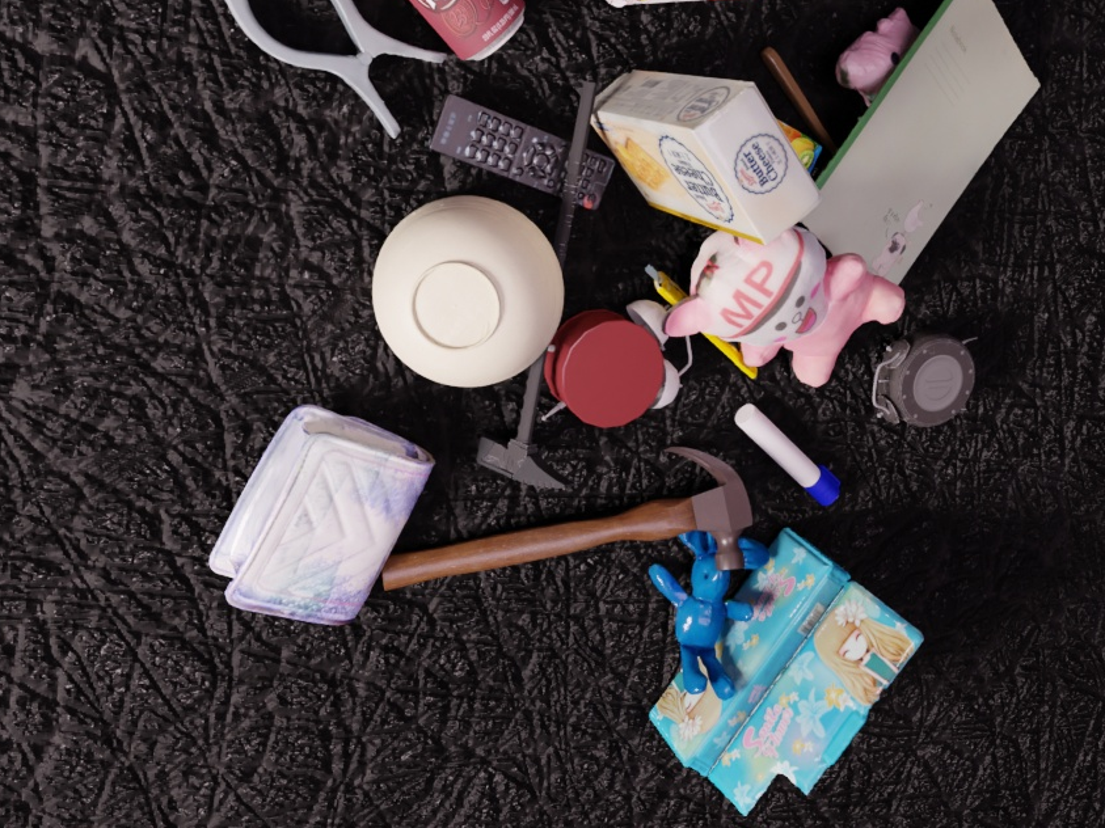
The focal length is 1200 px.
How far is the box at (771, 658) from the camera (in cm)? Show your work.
Edge pixels: (855, 582), (710, 781)
Physical size ≈ 22.3 cm
Size in the image = √((855 - 710)² + (781 - 582)²) = 246 px
Depth = focal length × physical size / size in the image = 1200 × 22.3 / 246 = 108.8 cm
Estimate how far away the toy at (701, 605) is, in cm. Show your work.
Edge pixels: (697, 530), (697, 696)
Physical size ≈ 15.2 cm
Size in the image = 696 - 530 = 166 px
Depth = focal length × physical size / size in the image = 1200 × 15.2 / 166 = 109.9 cm
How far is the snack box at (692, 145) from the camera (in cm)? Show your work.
Edge pixels: (648, 70), (767, 242)
Physical size ≈ 15.6 cm
Size in the image = √((767 - 648)² + (242 - 70)²) = 209 px
Depth = focal length × physical size / size in the image = 1200 × 15.6 / 209 = 89.6 cm
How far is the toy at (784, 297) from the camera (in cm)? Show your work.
Edge pixels: (701, 244), (899, 317)
Physical size ≈ 17.7 cm
Size in the image = √((899 - 701)² + (317 - 244)²) = 211 px
Depth = focal length × physical size / size in the image = 1200 × 17.7 / 211 = 100.7 cm
